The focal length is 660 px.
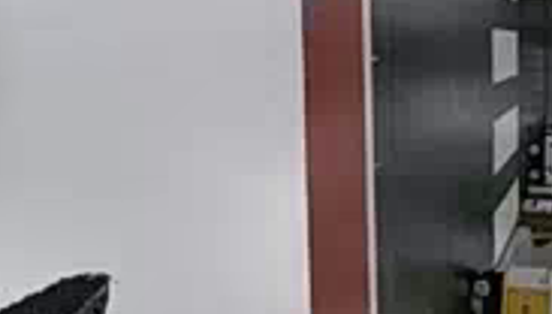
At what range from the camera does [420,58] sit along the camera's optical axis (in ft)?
12.813

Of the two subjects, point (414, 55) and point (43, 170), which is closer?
point (43, 170)

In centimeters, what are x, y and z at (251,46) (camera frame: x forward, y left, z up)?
(43.8, 1.5, 7.4)

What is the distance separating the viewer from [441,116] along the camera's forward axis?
4410mm

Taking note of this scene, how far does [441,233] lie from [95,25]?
4382 millimetres

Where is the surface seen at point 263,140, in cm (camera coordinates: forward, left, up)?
(46.1, 0.7, 1.2)

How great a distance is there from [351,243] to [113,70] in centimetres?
272.8

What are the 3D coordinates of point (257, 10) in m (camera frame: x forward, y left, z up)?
(0.443, 0.011, 0.099)

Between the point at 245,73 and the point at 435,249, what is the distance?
13.405 ft

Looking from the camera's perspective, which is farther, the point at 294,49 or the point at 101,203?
the point at 294,49

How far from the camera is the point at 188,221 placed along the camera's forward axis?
1.285ft

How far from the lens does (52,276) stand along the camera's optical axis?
1.011ft

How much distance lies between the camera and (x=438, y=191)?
14.430 ft

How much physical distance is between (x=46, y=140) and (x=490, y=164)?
6252mm

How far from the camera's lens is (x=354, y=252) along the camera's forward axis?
3.019 metres

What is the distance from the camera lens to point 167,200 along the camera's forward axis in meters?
0.372

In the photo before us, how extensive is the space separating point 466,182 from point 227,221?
4955mm

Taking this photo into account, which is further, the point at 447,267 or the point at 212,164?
the point at 447,267

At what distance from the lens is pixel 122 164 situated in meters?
0.340

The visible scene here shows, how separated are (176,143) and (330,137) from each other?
2.355 meters

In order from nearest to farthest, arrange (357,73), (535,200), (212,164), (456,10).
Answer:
(212,164) < (357,73) < (456,10) < (535,200)

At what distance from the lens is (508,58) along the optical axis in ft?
23.321

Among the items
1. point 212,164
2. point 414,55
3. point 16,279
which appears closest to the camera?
point 16,279
